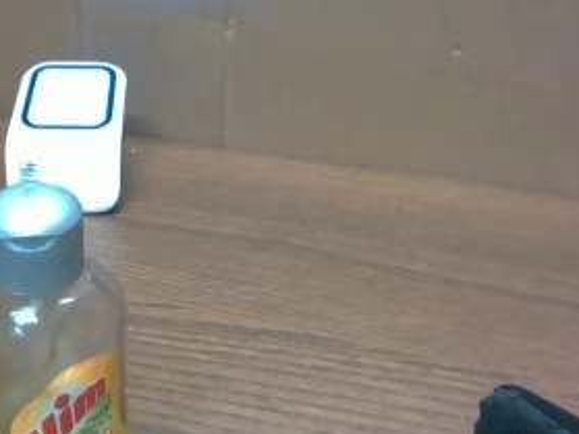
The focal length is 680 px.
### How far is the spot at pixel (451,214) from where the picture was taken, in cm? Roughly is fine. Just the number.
58

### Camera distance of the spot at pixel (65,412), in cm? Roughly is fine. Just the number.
22

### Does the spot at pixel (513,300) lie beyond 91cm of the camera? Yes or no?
No.

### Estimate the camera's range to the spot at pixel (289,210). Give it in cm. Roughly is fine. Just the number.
55

